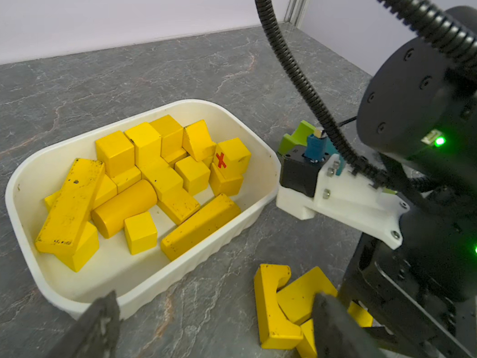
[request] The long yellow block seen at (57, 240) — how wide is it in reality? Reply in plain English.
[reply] The width across the long yellow block seen at (57, 240) works out to 0.033 m.
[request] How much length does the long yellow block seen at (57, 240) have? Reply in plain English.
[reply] The length of the long yellow block seen at (57, 240) is about 0.090 m.
